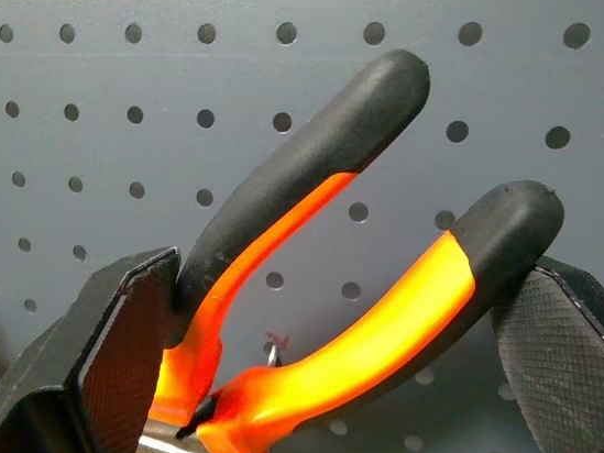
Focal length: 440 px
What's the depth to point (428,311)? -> Somewhere near 9.1 cm.
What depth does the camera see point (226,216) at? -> I'd estimate 8.2 cm.
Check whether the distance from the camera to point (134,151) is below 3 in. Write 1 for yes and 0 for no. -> 0
